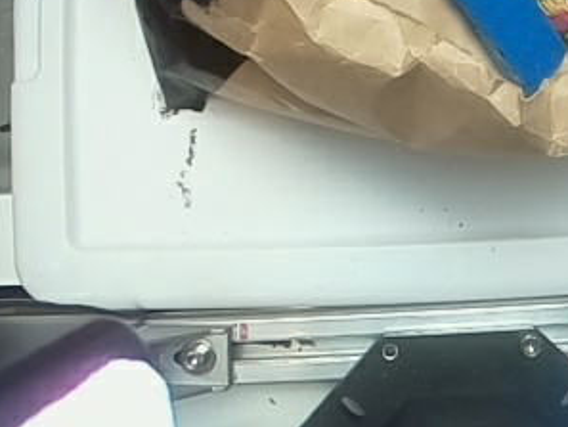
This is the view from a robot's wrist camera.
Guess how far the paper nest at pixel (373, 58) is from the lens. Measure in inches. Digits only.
7.0
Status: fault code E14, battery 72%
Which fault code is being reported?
E14
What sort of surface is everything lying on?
A white, smooth, raised-edge surface
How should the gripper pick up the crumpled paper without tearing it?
Gently, with a light pinch
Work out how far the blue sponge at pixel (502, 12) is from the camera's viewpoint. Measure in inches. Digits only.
10.1
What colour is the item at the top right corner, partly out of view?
Mostly blue
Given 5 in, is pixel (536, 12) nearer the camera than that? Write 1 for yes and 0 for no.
0
